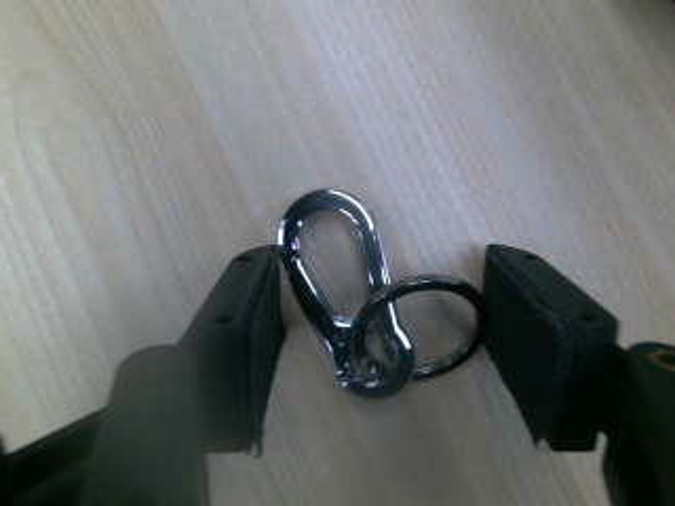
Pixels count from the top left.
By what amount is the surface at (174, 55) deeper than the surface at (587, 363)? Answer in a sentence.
In this image, the surface at (174, 55) is behind the surface at (587, 363) by roughly 4.5 centimeters.
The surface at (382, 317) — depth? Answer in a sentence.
Relative to the camera, the surface at (382, 317) sits at a depth of 10.8 centimeters.
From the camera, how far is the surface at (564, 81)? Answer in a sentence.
The surface at (564, 81) lies at roughly 10.9 centimeters from the camera.
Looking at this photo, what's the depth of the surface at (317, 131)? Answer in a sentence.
From where the picture was taken, the surface at (317, 131) is about 11.0 centimeters away.
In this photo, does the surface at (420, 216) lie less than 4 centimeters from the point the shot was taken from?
no
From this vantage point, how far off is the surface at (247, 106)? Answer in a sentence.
In camera coordinates, the surface at (247, 106) has a depth of 11.1 centimeters.
